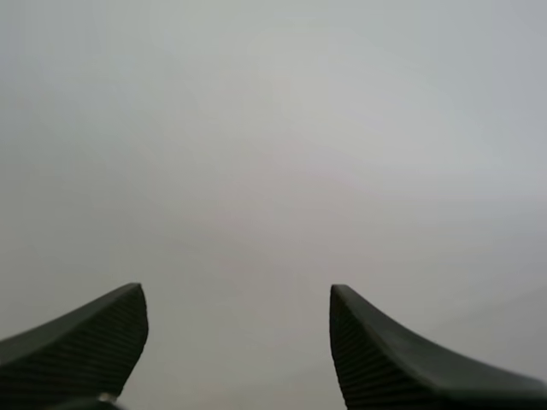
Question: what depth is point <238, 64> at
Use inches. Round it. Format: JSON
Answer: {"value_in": 12}

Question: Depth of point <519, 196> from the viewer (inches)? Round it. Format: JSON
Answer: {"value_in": 13}

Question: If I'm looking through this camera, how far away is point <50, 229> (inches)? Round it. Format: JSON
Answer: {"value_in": 12}

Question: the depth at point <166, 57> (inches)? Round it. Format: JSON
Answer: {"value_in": 12}

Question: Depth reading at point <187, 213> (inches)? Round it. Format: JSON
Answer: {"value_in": 13}

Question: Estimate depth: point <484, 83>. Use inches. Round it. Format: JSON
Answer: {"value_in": 13}

